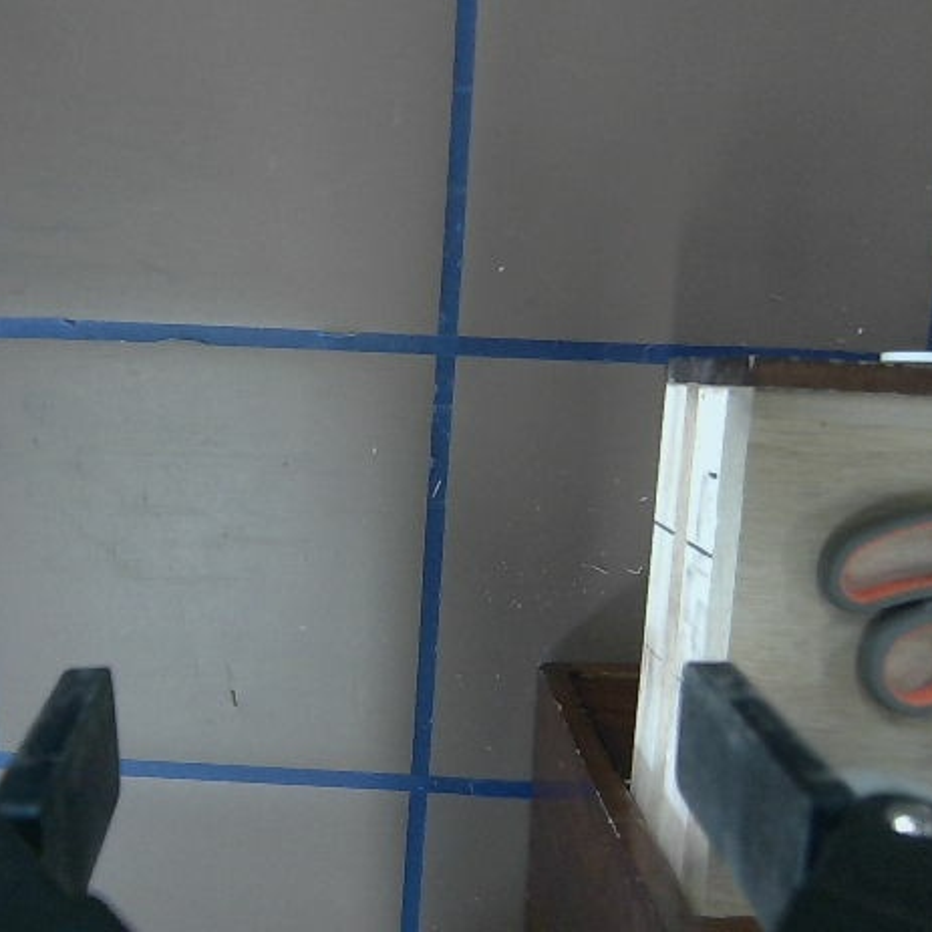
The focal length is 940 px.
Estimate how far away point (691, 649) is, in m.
0.33
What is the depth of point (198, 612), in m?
0.50
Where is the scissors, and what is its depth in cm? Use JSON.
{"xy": [888, 570], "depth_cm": 35.7}
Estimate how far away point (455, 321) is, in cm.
46.6
